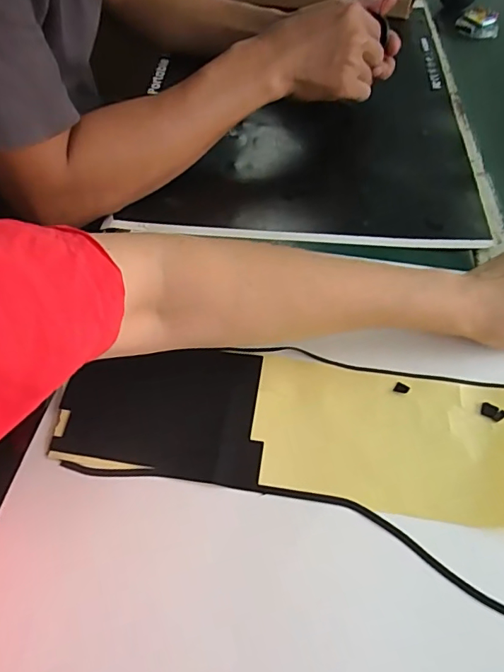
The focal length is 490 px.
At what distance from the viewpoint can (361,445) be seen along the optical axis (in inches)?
13.68

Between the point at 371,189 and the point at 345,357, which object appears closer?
the point at 345,357

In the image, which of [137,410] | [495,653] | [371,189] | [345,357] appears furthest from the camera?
[371,189]

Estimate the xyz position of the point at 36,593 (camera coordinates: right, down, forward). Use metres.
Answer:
(-0.129, 0.155, 0.295)

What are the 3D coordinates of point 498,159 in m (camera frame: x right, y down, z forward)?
(0.561, -0.401, 1.132)

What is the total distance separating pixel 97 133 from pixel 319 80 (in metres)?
0.222

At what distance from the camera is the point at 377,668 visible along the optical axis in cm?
28.1

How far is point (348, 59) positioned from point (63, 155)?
283 mm

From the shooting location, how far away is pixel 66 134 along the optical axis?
0.407 m

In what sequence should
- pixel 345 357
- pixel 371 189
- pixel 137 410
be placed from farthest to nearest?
pixel 371 189
pixel 345 357
pixel 137 410

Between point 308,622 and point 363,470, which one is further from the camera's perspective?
point 363,470

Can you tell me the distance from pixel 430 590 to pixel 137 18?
70.4cm

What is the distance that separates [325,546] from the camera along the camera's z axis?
1.024ft

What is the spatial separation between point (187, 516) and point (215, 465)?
1.45 inches

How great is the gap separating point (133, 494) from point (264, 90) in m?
0.390

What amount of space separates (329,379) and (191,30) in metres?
0.525

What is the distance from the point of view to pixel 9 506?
0.315 meters

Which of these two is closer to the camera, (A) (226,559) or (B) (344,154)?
(A) (226,559)

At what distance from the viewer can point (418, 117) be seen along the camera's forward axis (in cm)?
61.3

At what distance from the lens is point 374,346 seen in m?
0.393

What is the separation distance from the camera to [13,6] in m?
0.348

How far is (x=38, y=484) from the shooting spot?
1.062ft

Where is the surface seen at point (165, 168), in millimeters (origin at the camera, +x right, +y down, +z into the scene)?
(-80, -156, 458)
